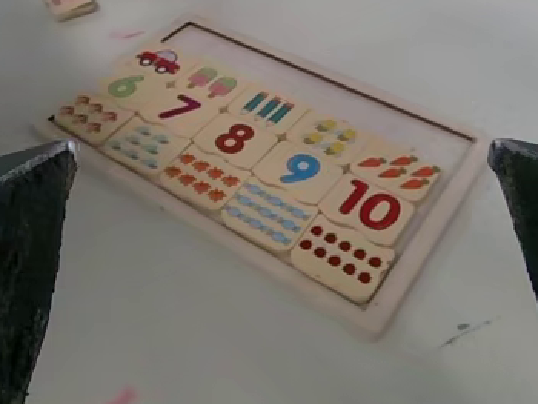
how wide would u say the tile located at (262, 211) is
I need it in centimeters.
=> 3.4 cm.
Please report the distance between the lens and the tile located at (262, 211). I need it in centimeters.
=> 25.6 cm.
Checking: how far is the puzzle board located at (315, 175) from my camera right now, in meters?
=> 0.270 m.
